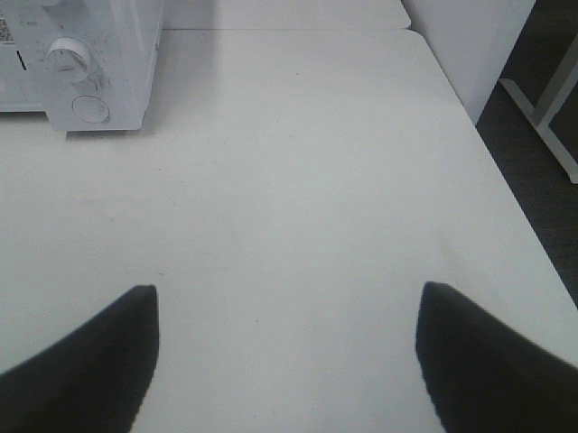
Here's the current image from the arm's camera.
Q: left or right to line up w/ the round button near (88, 108)?
A: Left
Q: How far ahead of the fingertips is the round button near (88, 108), measured along the gripper's pointing direction (cm)?
A: 37.9 centimeters
